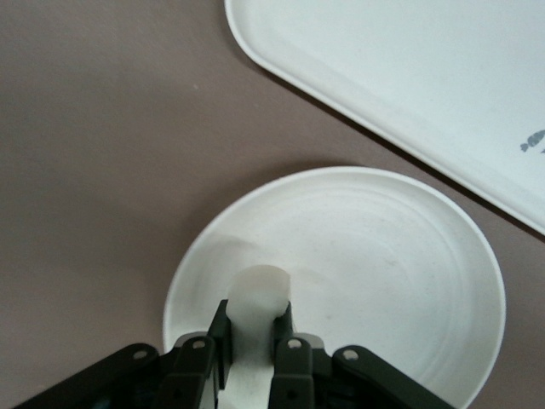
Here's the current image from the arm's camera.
Query: Next: the small pale cream bun at (x=257, y=298) or the spot at (x=372, y=100), which is closer to the camera? Tell me briefly.
Result: Closer: the small pale cream bun at (x=257, y=298)
Query: What's the depth of the spot at (x=489, y=22) in this frame in cm? Tell me briefly.
Result: 17.5 centimetres, roughly.
Query: Between the small pale cream bun at (x=257, y=298) and the spot at (x=227, y=142), how far is it in cm? Tell me briefly.
Result: approx 9.1 centimetres
Query: How far away does the spot at (x=227, y=142) sit from the point where this was shot in cm? Tell me briefly.
Result: The depth is 18.6 centimetres.
Query: Depth reading at the spot at (x=405, y=262) in cm? Tell me briefly.
Result: 20.0 centimetres, roughly.
Query: Quick one: depth of the spot at (x=57, y=354) in cm? Tell me briefly.
Result: Roughly 21.1 centimetres.
Query: How long would a straight line from the spot at (x=405, y=262) to the spot at (x=372, y=100) be in cm? Tell me briefly.
Result: Roughly 9.7 centimetres in a straight line.
Query: What distance is the spot at (x=364, y=252) from the camera at in cm? Tell me briefly.
Result: That's 19.8 centimetres.
